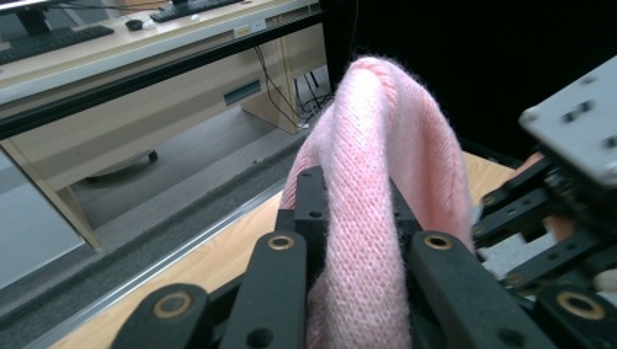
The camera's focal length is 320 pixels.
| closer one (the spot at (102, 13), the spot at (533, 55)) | The spot at (533, 55) |
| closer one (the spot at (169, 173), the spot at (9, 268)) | The spot at (9, 268) |
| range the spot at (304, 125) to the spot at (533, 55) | 1.18 m |
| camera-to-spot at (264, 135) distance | 1.90 m |
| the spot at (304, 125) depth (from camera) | 1.95 m |
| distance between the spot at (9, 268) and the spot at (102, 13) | 1.18 m |
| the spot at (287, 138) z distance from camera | 1.85 m |
